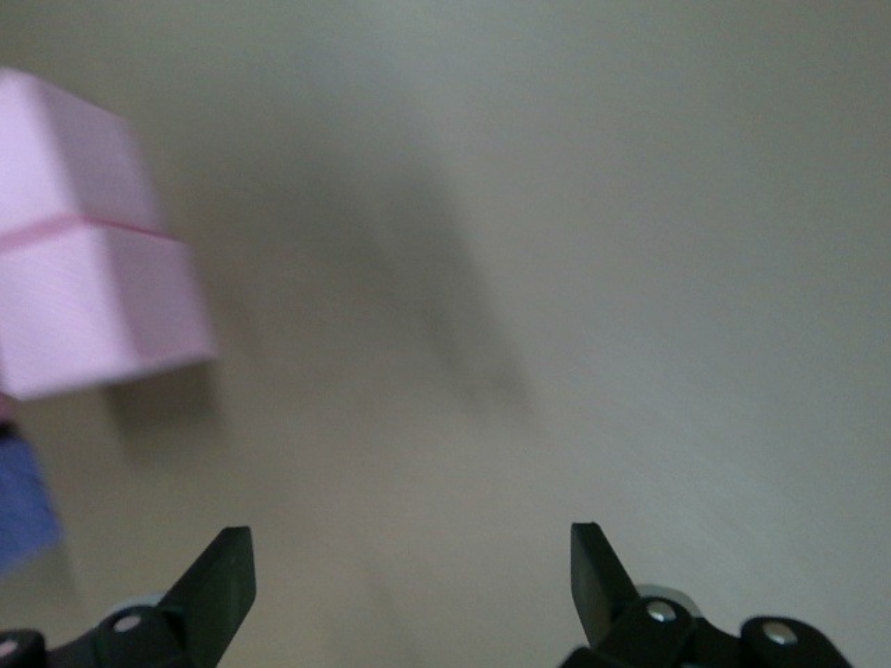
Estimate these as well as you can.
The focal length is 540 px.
Input: Fingertips: closer than 4 in to the pink block at (100, 299)? Yes or no?
Output: No
